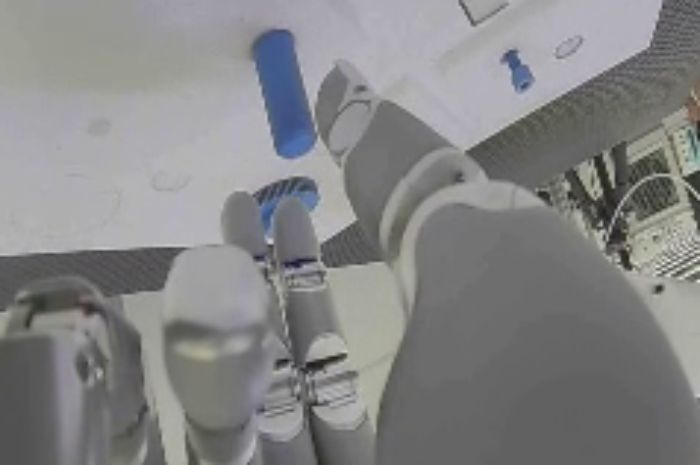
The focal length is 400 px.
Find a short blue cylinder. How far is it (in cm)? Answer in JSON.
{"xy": [277, 69], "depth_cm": 13.3}
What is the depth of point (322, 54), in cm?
17.2
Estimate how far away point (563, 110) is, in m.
0.373
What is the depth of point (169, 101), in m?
0.152
